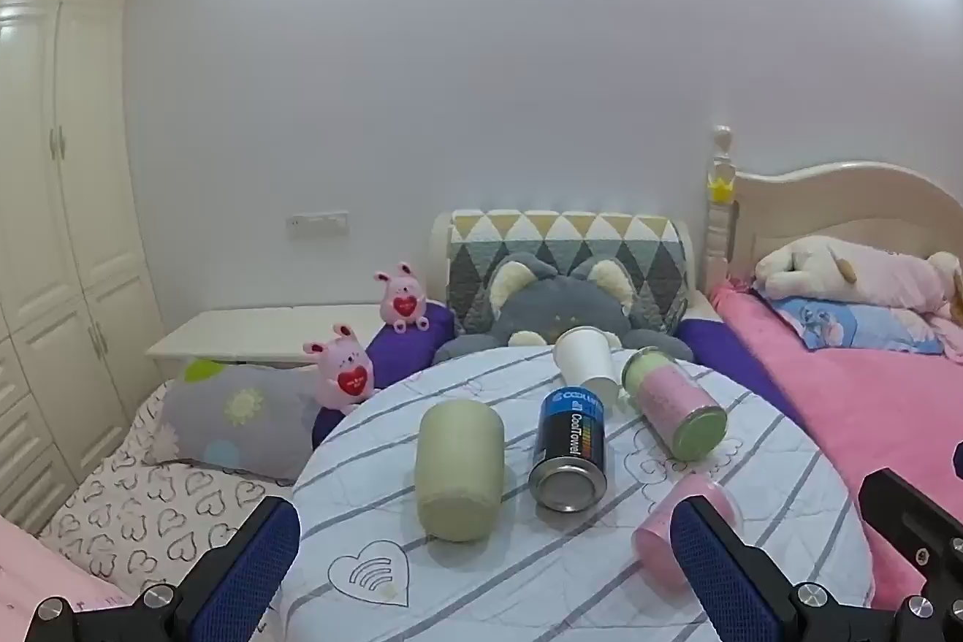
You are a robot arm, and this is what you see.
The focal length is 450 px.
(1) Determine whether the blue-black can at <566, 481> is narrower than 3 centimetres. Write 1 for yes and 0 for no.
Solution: 0
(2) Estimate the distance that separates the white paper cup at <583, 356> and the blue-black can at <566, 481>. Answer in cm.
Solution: From the white paper cup at <583, 356> to the blue-black can at <566, 481> it is 19.2 centimetres.
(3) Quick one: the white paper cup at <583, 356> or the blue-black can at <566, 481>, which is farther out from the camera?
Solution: Comparing how far the blue-black can at <566, 481> and the white paper cup at <583, 356> are from the camera, the farther is the white paper cup.
